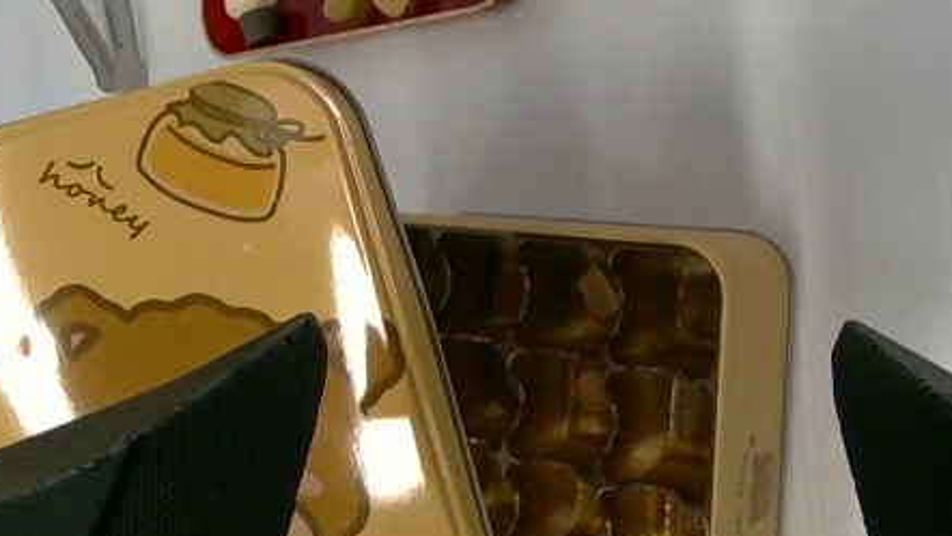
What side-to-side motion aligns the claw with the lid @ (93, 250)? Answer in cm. About 10.4 centimeters to the left.
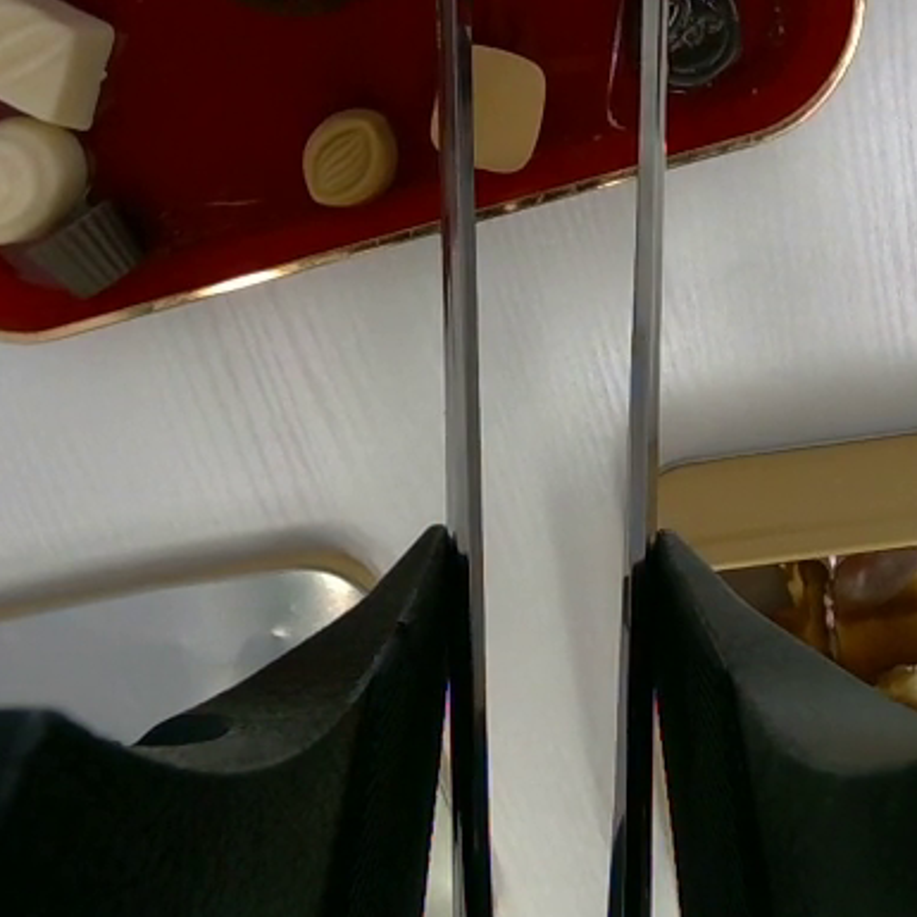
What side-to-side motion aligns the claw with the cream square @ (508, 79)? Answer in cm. About 1.0 centimeters to the left.
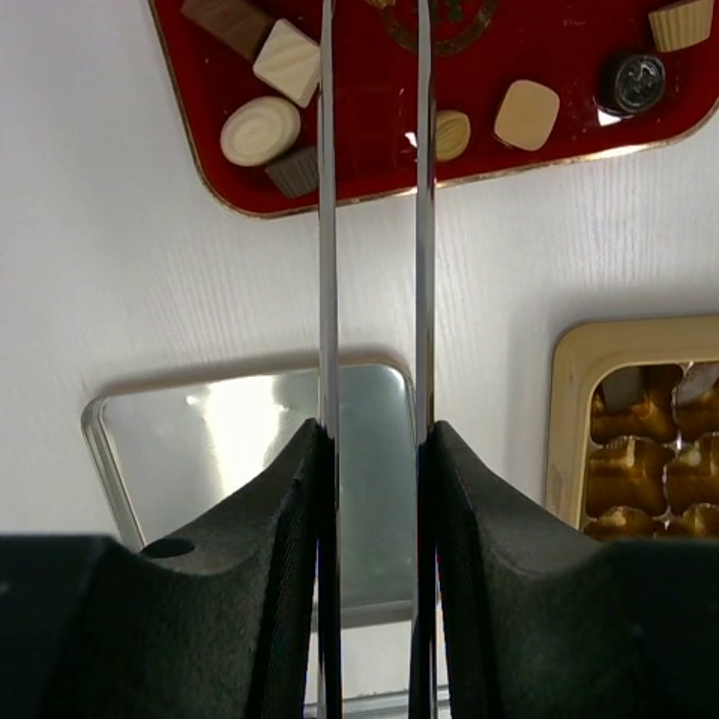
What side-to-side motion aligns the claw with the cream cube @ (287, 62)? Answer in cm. About 3.9 centimeters to the left.
